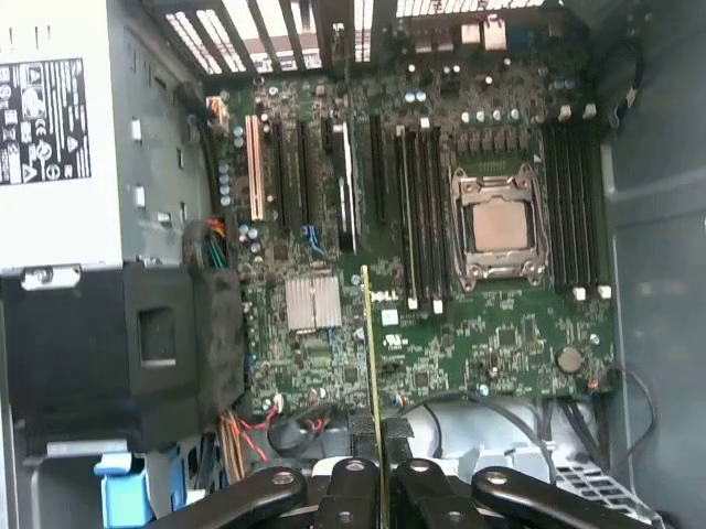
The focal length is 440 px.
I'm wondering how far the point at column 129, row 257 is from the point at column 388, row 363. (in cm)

21.8 cm

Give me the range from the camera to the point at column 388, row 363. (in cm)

36.6 cm

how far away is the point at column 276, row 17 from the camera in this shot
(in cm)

29.1 cm

